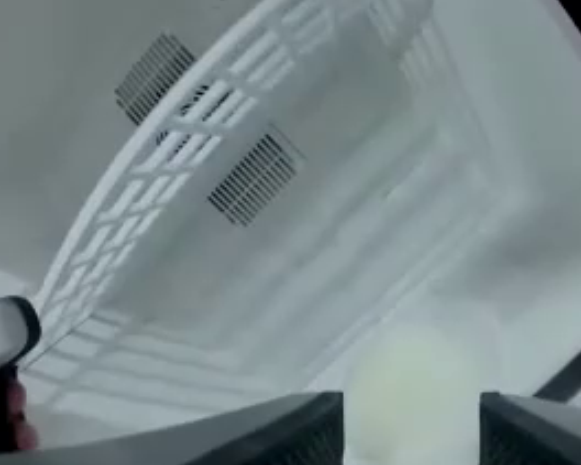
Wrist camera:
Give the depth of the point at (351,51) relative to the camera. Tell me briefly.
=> I'd estimate 0.281m.
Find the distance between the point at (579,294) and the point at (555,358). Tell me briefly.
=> Straight line: 0.041m.
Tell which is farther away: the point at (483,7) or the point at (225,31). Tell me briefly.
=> The point at (225,31), by depth.
